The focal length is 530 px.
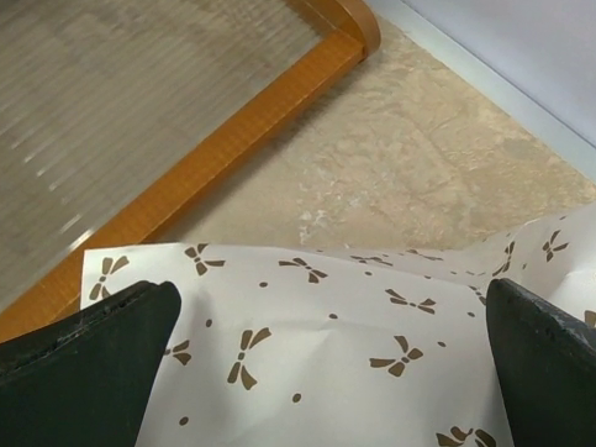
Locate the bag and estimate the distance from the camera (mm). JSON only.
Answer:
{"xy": [364, 373], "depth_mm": 145}

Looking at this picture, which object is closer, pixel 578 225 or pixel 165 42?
pixel 578 225

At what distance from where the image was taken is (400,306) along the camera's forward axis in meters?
0.164

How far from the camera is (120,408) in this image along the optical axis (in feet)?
0.406

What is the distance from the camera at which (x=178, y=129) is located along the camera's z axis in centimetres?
27.9

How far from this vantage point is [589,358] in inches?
3.35

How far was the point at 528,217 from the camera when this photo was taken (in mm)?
275

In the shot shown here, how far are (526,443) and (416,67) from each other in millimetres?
229

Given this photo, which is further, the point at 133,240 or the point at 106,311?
the point at 133,240

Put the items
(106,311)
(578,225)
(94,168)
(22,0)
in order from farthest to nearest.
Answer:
(22,0), (94,168), (578,225), (106,311)

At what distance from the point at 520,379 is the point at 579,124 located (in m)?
0.233

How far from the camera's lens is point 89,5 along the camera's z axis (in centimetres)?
30.3

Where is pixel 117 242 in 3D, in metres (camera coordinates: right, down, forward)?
(-0.080, 0.008, 0.249)

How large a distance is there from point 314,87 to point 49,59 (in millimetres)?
146

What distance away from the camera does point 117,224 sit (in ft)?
0.824

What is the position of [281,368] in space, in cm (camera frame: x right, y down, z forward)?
(-0.4, 4.0, 15.1)

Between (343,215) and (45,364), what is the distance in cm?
19.6

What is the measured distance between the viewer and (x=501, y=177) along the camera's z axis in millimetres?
281
